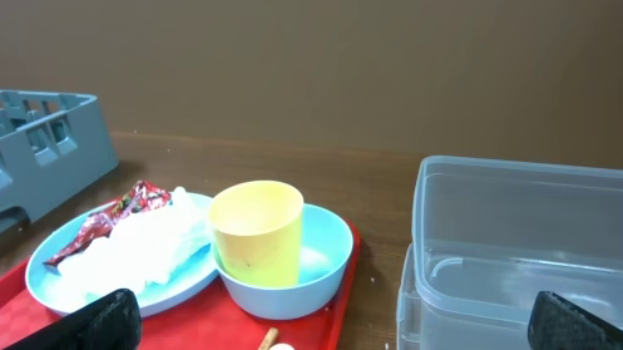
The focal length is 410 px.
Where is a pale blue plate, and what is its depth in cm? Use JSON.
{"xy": [194, 274], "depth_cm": 36.6}
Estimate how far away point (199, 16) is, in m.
0.603
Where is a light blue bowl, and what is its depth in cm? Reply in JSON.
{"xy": [278, 304], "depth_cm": 31.0}
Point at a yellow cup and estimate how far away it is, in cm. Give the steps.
Position in the image: (256, 210)
Edges: (256, 181), (256, 285)
Size in pixels = 285 - 181 = 104 px
True size ≈ 8.8 cm
Distance from the camera = focal length * true size / size in pixels = 410 * 8.8 / 104 = 34.7 cm
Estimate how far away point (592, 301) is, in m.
0.346
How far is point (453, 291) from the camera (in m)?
0.357
